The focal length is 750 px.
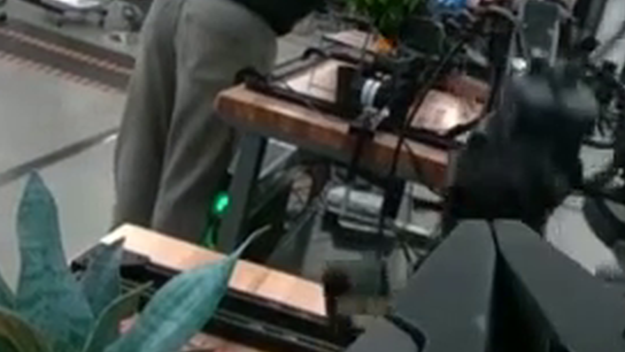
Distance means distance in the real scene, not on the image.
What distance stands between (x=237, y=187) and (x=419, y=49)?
24.15 inches

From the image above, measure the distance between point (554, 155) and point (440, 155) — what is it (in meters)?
1.205

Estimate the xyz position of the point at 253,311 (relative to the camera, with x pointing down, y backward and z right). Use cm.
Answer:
(14.5, -83.6, -5.9)

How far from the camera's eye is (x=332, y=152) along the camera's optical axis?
1.845 metres

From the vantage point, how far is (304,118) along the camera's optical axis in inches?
73.06

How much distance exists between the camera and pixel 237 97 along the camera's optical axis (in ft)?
6.219

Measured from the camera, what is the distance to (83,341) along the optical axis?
0.468m

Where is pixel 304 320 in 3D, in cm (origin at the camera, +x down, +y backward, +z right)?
(15.7, -83.7, -0.5)

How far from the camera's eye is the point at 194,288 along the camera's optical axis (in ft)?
1.625

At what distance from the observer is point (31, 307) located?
0.472 m

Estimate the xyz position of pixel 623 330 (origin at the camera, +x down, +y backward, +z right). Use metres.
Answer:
(0.015, -0.069, 0.030)

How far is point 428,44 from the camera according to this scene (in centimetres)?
195.7

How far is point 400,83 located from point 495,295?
175.0cm

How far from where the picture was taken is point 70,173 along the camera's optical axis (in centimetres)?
352.8

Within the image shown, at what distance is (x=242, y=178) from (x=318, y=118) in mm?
303

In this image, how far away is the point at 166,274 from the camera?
841mm

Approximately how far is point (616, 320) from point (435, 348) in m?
0.019
